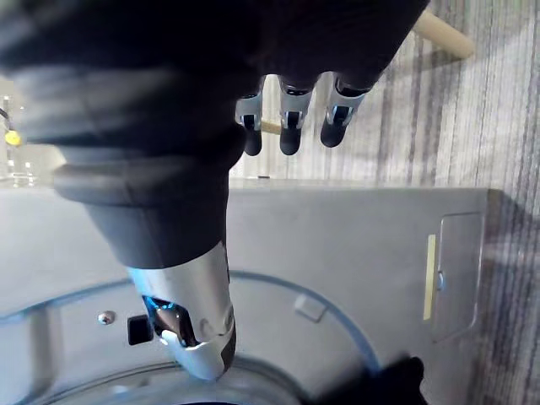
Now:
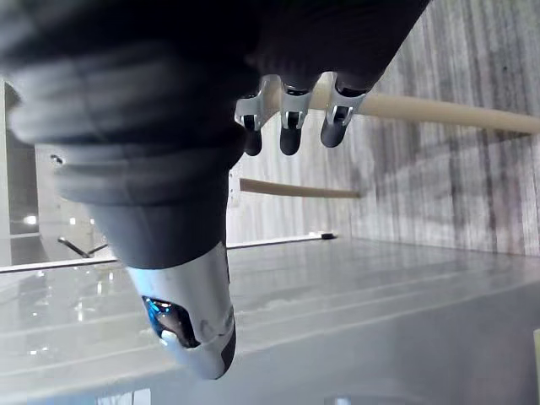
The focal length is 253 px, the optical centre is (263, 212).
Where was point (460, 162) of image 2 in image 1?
[393, 93]
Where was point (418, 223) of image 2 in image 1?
[346, 161]
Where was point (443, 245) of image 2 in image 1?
[365, 181]
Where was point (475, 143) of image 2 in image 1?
[410, 71]
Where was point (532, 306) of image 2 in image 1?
[431, 213]
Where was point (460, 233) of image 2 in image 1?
[382, 168]
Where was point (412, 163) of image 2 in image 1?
hidden
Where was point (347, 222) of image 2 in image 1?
[284, 164]
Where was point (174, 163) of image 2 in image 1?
on the gripper
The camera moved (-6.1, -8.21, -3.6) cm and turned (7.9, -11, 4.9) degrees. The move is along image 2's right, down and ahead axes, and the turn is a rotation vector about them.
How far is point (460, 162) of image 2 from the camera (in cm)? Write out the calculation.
In image 1: (393, 93)
Lens distortion: small
Corrected for the turn = (393, 93) rotated by (-7.9, 11, -4.9) degrees = (441, 109)
Shift in y = 109 - 162 = -53 px
Pixels from centre = 109 - 212 = -103 px
Depth = (focal length × move down - pixels from centre × move ahead) / shift = (253 × (-8.21) - (-103) × (-3.6)) / (-53) = (-2077.13 - 370.8) / (-53) = -2447.93 / (-53) = 46.2 cm
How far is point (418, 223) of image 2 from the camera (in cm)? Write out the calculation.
In image 1: (346, 161)
Lens distortion: small
Corrected for the turn = (346, 161) rotated by (-7.9, 11, -4.9) degrees = (398, 184)
Shift in y = 184 - 223 = -39 px
Pixels from centre = 184 - 212 = -28 px
Depth = (focal length × move down - pixels from centre × move ahead) / shift = (253 × (-8.21) - (-28) × (-3.6)) / (-39) = (-2077.13 - 100.8) / (-39) = -2177.93 / (-39) = 55.8 cm
